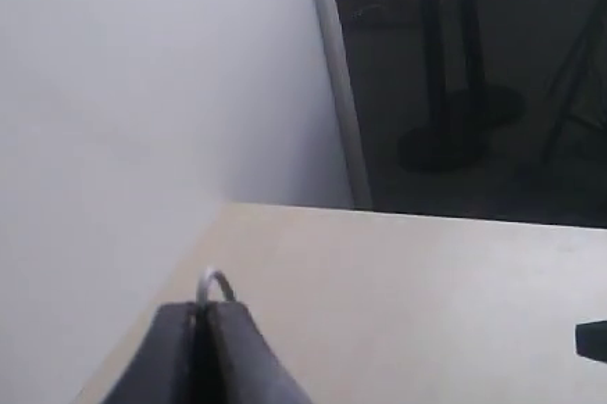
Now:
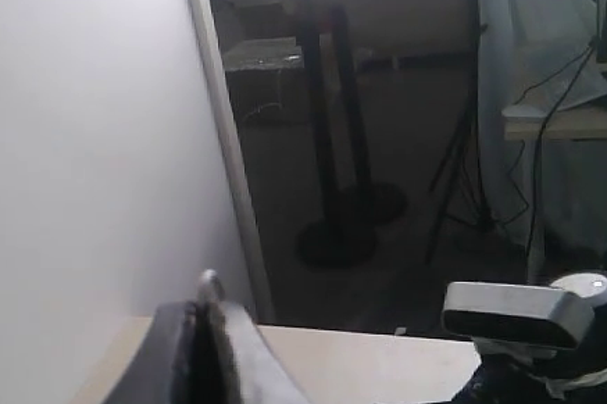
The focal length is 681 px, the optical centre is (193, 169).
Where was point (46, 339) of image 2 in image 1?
[144, 217]
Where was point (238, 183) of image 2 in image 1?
[339, 77]
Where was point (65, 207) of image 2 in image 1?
[161, 87]
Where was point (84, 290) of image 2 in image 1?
[180, 173]
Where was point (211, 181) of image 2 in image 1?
[311, 72]
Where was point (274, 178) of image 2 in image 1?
[375, 84]
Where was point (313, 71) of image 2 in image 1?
out of view
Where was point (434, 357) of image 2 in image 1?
[557, 244]
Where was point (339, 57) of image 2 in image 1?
out of view
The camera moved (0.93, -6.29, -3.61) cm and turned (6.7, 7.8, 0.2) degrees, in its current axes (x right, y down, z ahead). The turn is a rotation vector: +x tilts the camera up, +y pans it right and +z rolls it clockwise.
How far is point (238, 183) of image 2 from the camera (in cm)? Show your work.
Match in image 1: (339, 77)
Lens distortion: small
With the camera's turn undone = (339, 77) rotated by (-6.7, -7.8, -0.2) degrees = (243, 158)
Shift in y = 158 - 183 = -25 px
Pixels from centre = 158 - 169 = -11 px
Depth = (focal length × move down - pixels from centre × move ahead) / shift = (681 × (-6.29) - (-11) × (-3.61)) / (-25) = (-4283.49 - 39.71) / (-25) = -4323.2 / (-25) = 172.9 cm
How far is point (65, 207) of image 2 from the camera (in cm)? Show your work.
Match in image 1: (161, 87)
Lens distortion: small
With the camera's turn undone = (161, 87) rotated by (-6.7, -7.8, -0.2) degrees = (67, 167)
Shift in y = 167 - 207 = -40 px
Pixels from centre = 167 - 169 = -2 px
Depth = (focal length × move down - pixels from centre × move ahead) / shift = (681 × (-6.29) - (-2) × (-3.61)) / (-40) = (-4283.49 - 7.22) / (-40) = -4290.71 / (-40) = 107.3 cm
